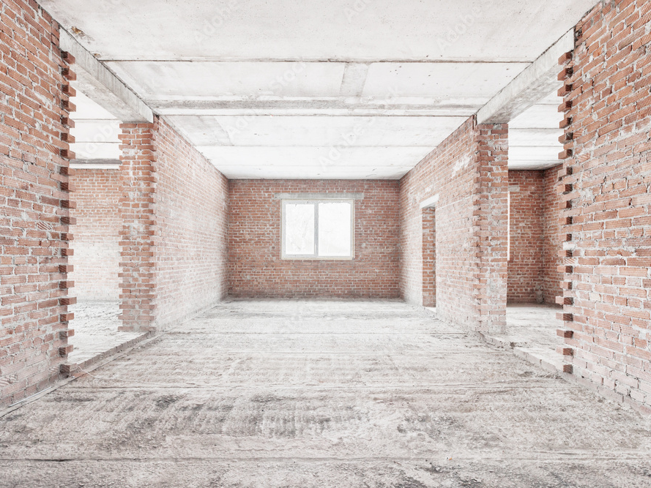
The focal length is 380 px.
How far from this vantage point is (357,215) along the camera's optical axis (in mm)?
10128

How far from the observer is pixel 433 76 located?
440 centimetres

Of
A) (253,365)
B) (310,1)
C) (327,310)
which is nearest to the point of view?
(310,1)

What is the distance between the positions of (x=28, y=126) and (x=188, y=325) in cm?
371

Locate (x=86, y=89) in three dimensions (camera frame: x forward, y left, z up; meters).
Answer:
(4.17, 2.66, 1.72)

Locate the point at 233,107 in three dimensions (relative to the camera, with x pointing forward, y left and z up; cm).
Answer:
(518, 126, 186)

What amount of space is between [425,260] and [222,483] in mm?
6795

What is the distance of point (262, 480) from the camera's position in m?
1.90

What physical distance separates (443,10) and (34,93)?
3444 millimetres

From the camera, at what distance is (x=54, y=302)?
3267 mm

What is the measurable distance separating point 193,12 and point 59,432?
10.9 ft

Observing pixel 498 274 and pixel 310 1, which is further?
pixel 498 274

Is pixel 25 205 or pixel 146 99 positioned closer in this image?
pixel 25 205

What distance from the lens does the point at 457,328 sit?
5869mm

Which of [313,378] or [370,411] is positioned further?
[313,378]

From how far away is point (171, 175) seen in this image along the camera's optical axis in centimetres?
594

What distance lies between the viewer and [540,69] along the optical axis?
13.0ft

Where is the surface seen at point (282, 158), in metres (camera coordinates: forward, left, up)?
(7.97, 0.91, 1.78)

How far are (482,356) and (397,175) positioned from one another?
6.14 m

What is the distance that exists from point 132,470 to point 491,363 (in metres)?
3.40

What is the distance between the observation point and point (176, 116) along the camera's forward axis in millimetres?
5542

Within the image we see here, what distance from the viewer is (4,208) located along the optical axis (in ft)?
8.91

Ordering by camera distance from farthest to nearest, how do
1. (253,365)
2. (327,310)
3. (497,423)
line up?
(327,310)
(253,365)
(497,423)
